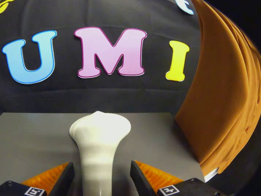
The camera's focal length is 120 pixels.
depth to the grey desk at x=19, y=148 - 14 cm.
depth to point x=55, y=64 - 48 cm.
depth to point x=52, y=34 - 40 cm.
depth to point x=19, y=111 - 50 cm.
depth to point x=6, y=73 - 37 cm.
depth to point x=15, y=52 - 35 cm.
